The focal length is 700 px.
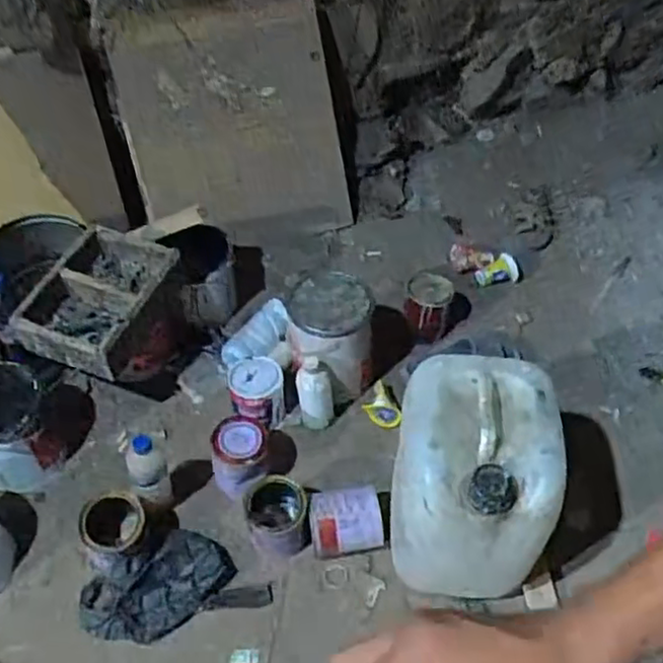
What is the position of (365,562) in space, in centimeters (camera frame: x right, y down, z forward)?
(6.3, 42.5, 129.1)

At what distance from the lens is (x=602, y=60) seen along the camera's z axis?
211.4cm

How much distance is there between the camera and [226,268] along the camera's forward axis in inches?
66.77

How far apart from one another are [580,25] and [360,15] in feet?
2.047

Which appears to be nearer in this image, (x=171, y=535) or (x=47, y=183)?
(x=171, y=535)

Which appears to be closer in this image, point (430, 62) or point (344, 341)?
point (344, 341)

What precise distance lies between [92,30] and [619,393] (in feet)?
4.973

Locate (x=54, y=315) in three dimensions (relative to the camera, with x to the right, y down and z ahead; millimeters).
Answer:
(-560, -32, 1415)

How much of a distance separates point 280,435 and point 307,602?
1.177 ft

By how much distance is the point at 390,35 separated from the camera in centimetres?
206.9

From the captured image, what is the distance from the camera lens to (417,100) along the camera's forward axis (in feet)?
7.087

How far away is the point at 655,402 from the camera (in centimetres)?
157.0

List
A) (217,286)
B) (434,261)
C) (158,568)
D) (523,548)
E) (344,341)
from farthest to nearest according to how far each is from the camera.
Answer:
1. (434,261)
2. (217,286)
3. (344,341)
4. (158,568)
5. (523,548)

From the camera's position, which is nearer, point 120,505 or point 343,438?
point 120,505

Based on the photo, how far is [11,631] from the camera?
1252 mm

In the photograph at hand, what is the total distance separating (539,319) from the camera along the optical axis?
67.58 inches

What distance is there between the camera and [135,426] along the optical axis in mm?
1548

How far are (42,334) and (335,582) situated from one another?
73.1 centimetres

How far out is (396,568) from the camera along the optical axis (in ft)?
4.081

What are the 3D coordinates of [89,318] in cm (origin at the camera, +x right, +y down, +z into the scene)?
(-48.8, -2.6, 141.2)

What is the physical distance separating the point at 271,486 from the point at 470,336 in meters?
0.643

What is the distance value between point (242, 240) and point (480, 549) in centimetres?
102.6

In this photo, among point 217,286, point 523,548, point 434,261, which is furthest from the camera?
point 434,261
